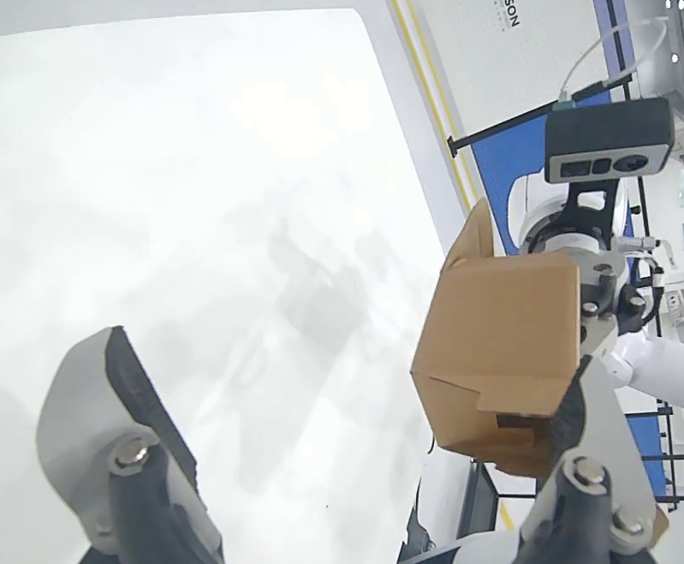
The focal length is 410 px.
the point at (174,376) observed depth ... 11.0 in
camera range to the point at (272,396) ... 14.0 in
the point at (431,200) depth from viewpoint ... 104.3 in
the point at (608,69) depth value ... 101.5 in
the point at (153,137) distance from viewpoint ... 12.4 in
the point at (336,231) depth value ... 19.7 in
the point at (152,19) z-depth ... 13.3 in
